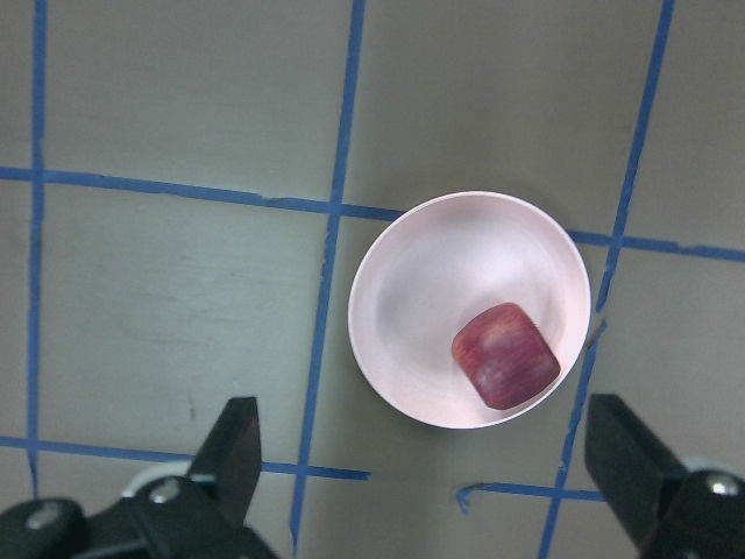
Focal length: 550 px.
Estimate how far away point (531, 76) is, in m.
0.433
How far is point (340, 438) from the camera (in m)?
0.491
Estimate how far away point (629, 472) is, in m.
0.120
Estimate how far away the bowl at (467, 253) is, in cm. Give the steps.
Actual size ~ 19.6 cm
Edge pixels: (348, 309), (589, 309)
Apparent size = 589 - 348 = 241 px
Depth = focal length * actual size / apparent size = 550 * 19.6 / 241 = 44.7 cm
